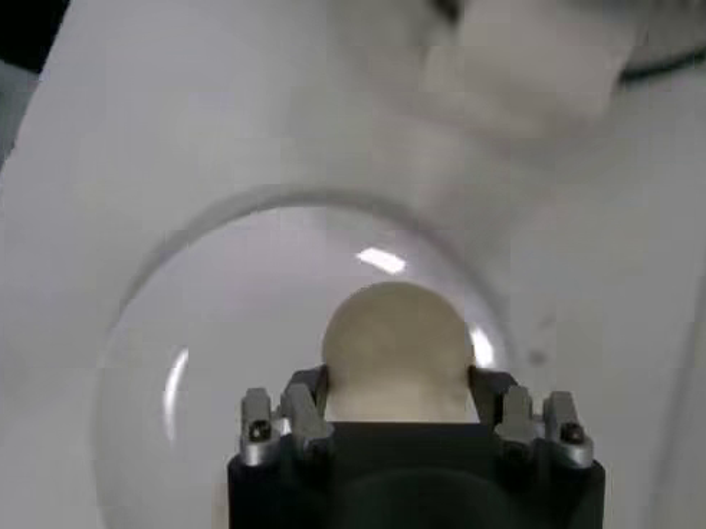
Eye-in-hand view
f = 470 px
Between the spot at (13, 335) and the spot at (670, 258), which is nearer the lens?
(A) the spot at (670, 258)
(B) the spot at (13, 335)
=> (B) the spot at (13, 335)
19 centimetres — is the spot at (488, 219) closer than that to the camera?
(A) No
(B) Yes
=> (A) No
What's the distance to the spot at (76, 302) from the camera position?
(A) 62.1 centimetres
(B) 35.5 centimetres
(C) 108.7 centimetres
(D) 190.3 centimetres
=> (B) 35.5 centimetres
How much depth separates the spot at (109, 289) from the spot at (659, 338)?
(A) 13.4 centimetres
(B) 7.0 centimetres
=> (B) 7.0 centimetres
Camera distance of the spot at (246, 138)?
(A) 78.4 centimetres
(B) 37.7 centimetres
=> (B) 37.7 centimetres
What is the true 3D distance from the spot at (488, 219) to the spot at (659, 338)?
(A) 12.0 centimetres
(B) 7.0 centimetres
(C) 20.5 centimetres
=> (C) 20.5 centimetres
